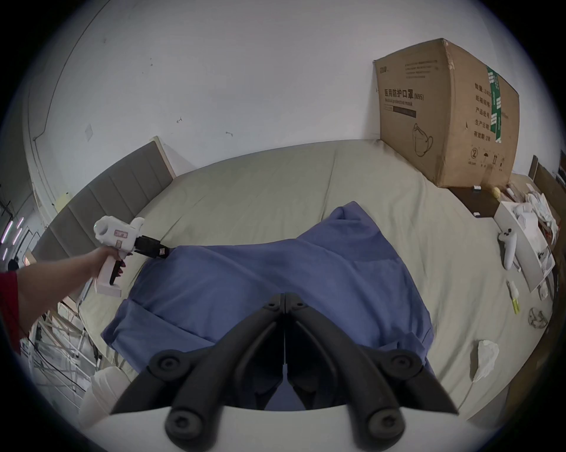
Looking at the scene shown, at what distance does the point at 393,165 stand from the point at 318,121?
526 millimetres

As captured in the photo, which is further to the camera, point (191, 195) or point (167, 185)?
point (167, 185)

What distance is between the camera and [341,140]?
0.858 meters

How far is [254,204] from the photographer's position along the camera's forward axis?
0.488 metres

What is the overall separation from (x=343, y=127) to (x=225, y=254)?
92.8 cm

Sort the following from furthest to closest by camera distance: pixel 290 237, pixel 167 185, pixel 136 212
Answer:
1. pixel 167 185
2. pixel 136 212
3. pixel 290 237

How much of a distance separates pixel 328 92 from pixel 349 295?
971 mm

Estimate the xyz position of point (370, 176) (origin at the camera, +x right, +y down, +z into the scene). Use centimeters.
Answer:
(28.7, -16.3, 48.5)

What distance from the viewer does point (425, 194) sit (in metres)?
0.363

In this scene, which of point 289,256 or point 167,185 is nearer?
point 289,256

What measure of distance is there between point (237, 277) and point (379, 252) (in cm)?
26.4

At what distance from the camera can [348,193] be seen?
43.4 cm

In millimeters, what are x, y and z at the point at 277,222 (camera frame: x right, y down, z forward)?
(-14, -8, 401)

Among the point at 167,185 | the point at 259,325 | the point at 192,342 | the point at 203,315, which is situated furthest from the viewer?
the point at 167,185

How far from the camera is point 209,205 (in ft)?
1.814

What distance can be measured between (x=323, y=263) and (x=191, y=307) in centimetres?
25.8

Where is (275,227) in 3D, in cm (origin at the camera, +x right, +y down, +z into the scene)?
(-1.8, 0.2, 39.0)

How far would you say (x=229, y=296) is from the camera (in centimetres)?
26.8

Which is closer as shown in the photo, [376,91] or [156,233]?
[156,233]

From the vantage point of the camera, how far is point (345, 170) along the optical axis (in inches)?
21.23

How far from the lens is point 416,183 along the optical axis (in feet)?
1.352

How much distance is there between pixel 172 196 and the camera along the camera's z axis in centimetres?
76.9

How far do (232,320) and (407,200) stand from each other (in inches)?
19.10
